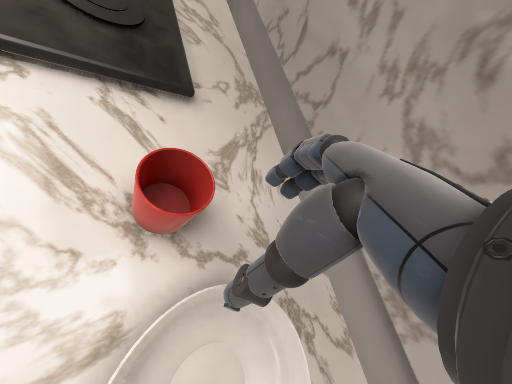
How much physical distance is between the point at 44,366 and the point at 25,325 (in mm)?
39

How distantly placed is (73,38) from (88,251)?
29.7cm

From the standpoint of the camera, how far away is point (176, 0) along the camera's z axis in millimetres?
492

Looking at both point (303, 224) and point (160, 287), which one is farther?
point (160, 287)

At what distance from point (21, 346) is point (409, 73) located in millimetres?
684

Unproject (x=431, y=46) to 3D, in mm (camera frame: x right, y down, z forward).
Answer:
(340, -282, 375)

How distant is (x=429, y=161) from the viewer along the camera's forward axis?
0.386 metres

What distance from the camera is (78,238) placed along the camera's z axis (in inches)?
8.28

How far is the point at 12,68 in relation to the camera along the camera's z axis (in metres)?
0.239

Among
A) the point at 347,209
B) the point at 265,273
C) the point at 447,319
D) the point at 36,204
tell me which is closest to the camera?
the point at 447,319

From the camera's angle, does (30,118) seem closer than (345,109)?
Yes

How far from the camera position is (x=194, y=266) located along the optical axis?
0.264 m

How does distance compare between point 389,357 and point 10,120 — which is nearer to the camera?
point 10,120

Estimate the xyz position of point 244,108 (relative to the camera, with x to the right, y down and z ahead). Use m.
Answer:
(-0.028, -0.202, 0.469)

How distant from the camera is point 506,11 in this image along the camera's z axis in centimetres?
30.5

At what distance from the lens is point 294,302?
1.079 feet

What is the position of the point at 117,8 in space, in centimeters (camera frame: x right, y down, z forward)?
(-23.6, -31.2, 33.0)

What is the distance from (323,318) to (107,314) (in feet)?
1.078

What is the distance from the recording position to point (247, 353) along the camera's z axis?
248mm

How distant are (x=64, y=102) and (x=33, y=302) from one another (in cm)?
23.8

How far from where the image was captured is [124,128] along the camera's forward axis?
11.29 inches

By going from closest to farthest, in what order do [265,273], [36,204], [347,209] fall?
[347,209]
[265,273]
[36,204]

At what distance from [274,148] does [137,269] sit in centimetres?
36.3
